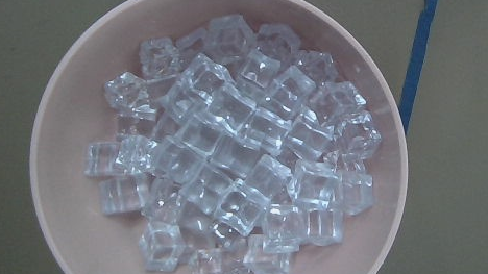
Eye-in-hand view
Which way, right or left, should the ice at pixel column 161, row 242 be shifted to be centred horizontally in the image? Right.
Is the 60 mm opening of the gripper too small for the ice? No.
